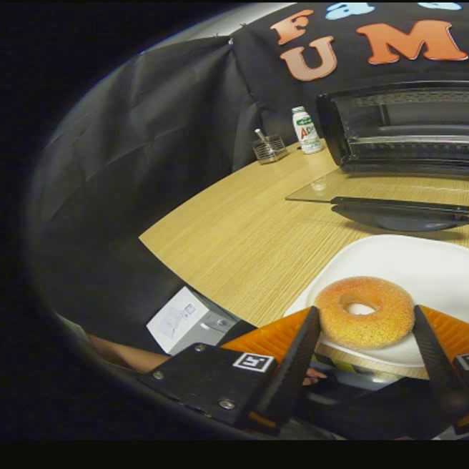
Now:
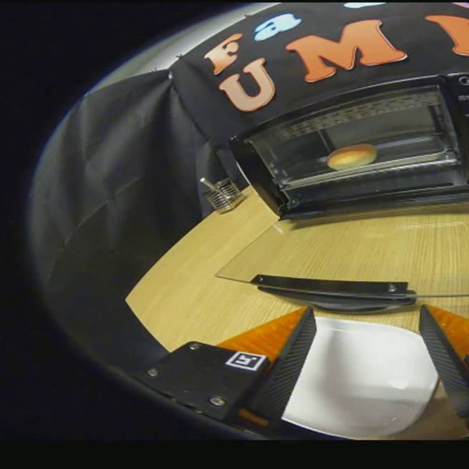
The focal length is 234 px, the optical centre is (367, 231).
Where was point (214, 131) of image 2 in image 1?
[264, 94]
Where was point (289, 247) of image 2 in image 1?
[349, 188]
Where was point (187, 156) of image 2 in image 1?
[232, 113]
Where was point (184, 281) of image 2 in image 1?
[224, 215]
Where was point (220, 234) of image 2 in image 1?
[265, 180]
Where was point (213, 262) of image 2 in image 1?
[260, 199]
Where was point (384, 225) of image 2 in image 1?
[434, 184]
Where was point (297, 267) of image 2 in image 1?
hidden
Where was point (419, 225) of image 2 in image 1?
[462, 188]
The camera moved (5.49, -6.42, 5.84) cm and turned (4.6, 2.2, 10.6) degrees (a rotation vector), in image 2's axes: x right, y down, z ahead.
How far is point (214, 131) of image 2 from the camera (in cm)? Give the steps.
Same point in image 1: (264, 94)
Lens distortion: too large to triangulate
Estimated depth ~ 82.8 cm
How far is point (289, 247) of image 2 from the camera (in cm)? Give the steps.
Same point in image 1: (349, 188)
Lens distortion: too large to triangulate
Estimated depth ~ 33.5 cm
